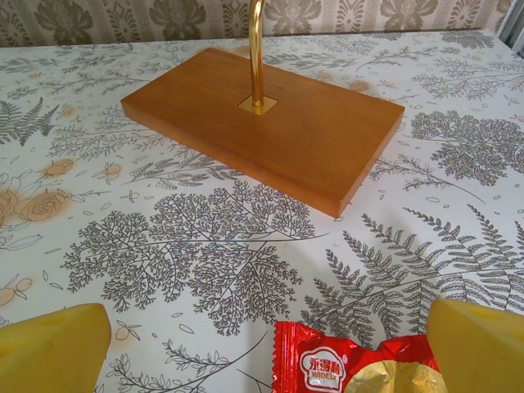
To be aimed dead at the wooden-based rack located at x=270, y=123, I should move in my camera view up.
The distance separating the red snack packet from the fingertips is 63 mm.
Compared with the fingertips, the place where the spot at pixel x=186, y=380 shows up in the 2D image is lower.
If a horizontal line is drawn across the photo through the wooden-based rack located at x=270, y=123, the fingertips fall below it.
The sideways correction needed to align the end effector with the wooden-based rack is 5 mm to the right.
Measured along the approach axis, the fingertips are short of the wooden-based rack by 182 mm.
